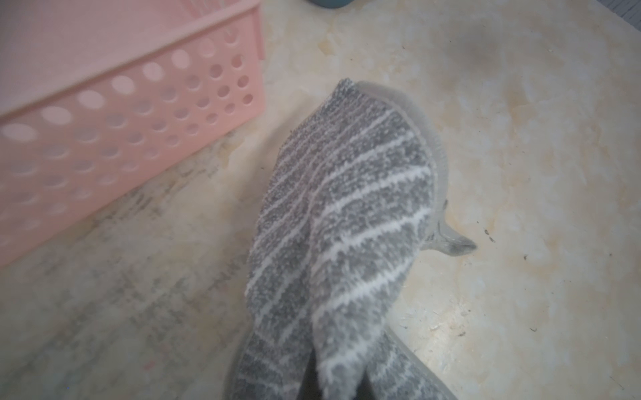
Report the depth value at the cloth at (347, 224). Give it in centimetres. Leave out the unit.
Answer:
7
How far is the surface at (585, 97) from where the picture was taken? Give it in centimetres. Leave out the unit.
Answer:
24
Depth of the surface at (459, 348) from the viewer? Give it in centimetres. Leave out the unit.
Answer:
15
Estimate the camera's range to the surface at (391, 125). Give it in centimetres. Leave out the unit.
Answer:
8
